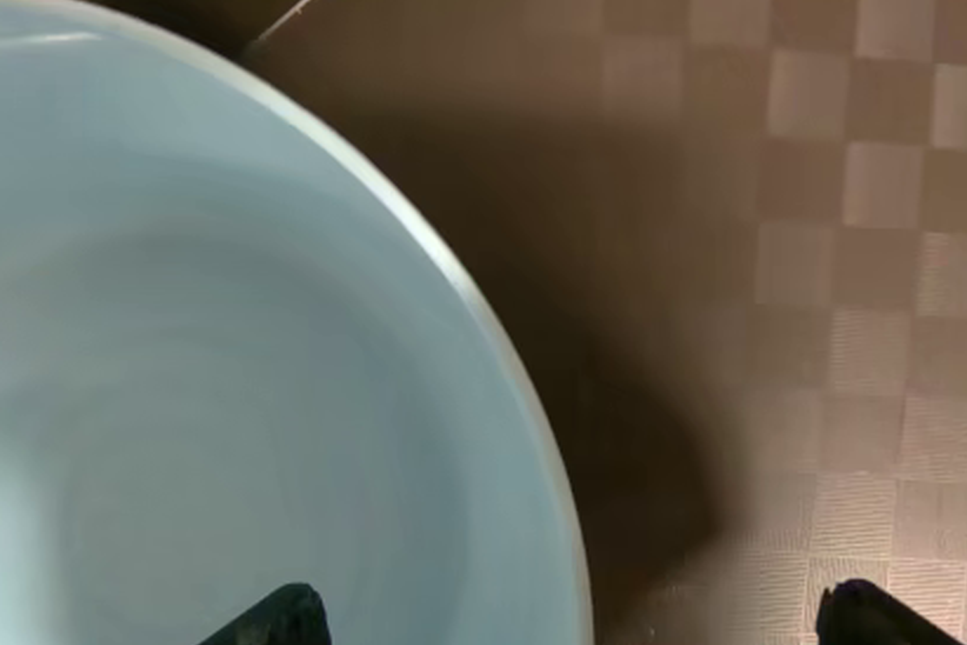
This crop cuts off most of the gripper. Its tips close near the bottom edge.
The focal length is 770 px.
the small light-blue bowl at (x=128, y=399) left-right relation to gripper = left
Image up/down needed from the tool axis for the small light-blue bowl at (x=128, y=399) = up
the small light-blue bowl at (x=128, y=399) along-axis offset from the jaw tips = 0.028m
